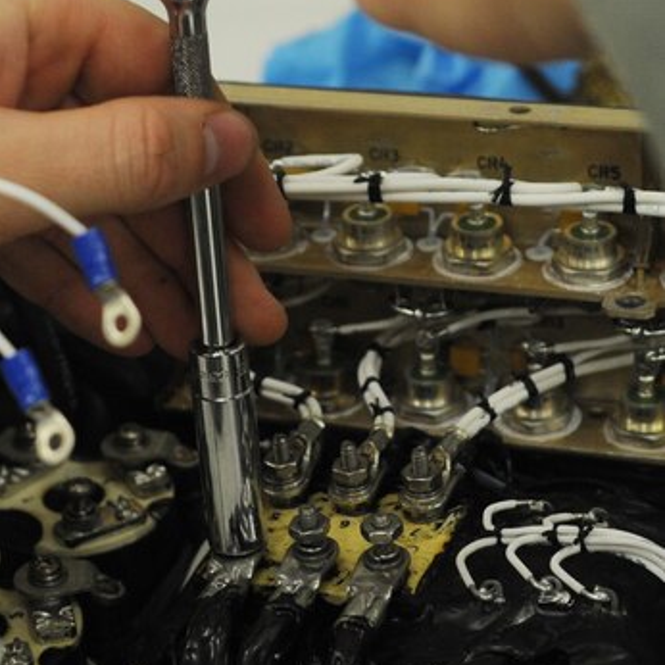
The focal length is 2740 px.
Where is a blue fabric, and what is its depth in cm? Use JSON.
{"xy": [398, 66], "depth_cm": 151.2}
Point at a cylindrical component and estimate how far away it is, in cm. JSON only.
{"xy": [195, 83], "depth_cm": 86.5}
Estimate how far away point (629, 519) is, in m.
0.93
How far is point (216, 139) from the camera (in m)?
0.85
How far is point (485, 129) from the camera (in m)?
0.99
